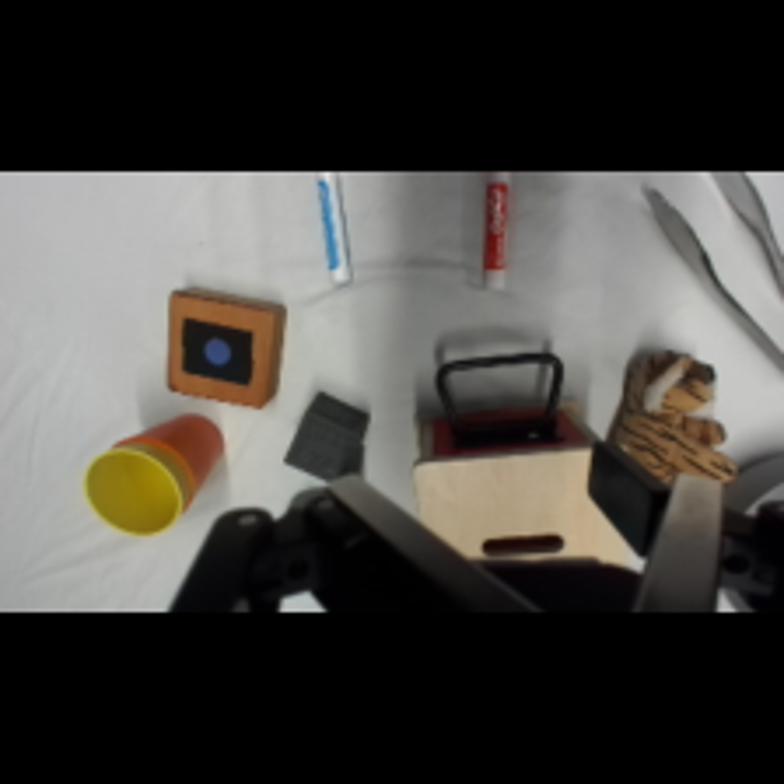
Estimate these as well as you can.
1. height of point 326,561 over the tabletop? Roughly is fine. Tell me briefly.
Its height is 31 centimeters.
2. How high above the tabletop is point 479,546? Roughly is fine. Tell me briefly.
It's 11 centimeters up.
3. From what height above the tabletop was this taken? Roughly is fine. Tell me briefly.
It's 39 centimeters up.
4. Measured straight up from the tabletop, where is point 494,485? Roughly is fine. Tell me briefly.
Its height is 11 centimeters.
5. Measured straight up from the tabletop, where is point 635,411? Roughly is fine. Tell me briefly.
Its height is 3 centimeters.
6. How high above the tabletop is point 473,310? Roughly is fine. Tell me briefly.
It's 0 centimeters up.
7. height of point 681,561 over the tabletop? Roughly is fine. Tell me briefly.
Its height is 33 centimeters.
